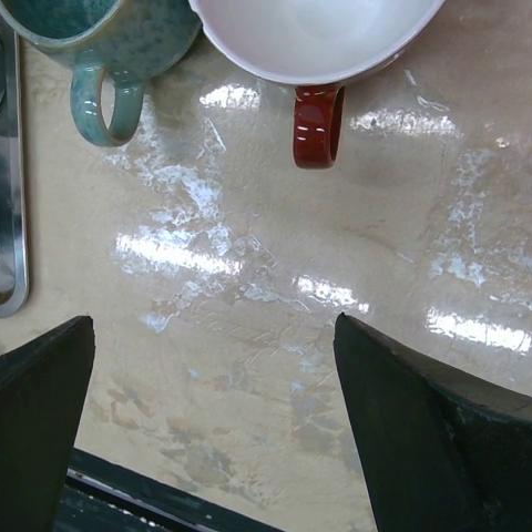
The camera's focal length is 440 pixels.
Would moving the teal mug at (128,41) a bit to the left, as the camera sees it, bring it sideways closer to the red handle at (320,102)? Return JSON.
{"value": "no"}
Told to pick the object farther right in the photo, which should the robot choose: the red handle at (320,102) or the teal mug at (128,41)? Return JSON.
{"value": "the red handle"}
